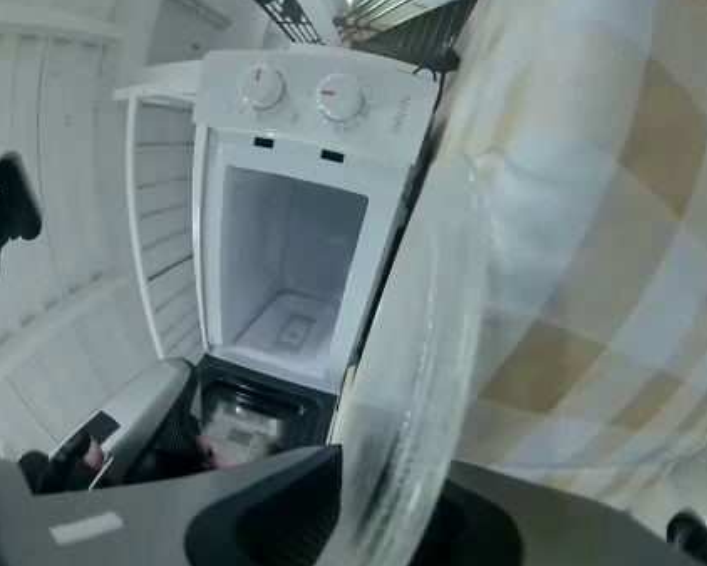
Q: At what distance from the camera does point (397, 240) appear? Roughly is fine.
A: approximately 31 centimetres
Q: Which is closer to where the photo was taken from, point (397, 131) or point (170, 149)?
A: point (397, 131)
Q: What's the range from the camera to point (364, 265)? Roughly is fine.
A: approximately 30 centimetres
